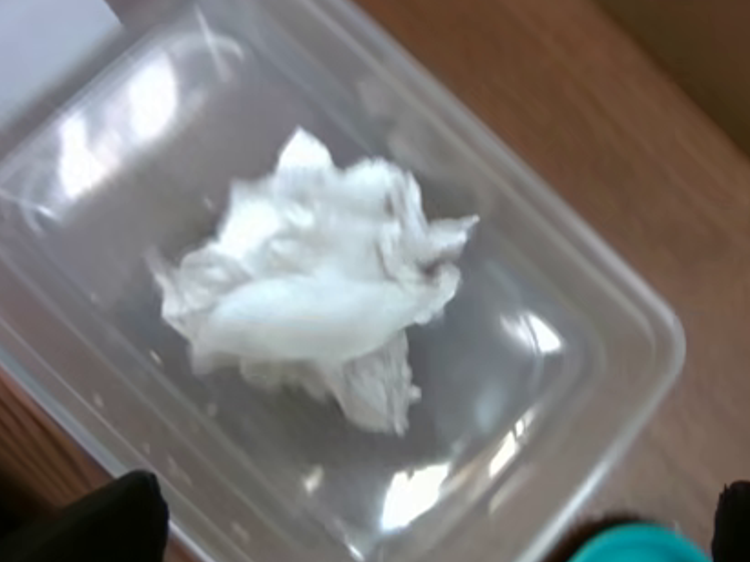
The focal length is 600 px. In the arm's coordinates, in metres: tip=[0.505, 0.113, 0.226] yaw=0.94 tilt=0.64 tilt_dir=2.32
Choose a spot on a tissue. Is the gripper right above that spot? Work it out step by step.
Tissue: pixel (322, 269)
Spot straight below the gripper: (382, 428)
Error right in the image ≈ -0.034 m
Error up in the image ≈ 0.078 m
Image right, in the arm's axes = (cos(yaw), sin(yaw)) = (cos(0.94), sin(0.94)) = (0.590, 0.808)
Image up, in the arm's axes = (-sin(yaw), cos(yaw)) = (-0.808, 0.590)
Move = error right · image right + error up · image up = -0.034 · (0.590, 0.808) + 0.078 · (-0.808, 0.590) = (-0.083, 0.019) m
Goal = tip + move = (0.505, 0.113) + (-0.083, 0.019) = (0.422, 0.132) m
Length of the move = √((-0.083)² + 0.019²) = 0.085 m
Lined up (within 0.02 m)? 0.085 ≥ 0.02, so no
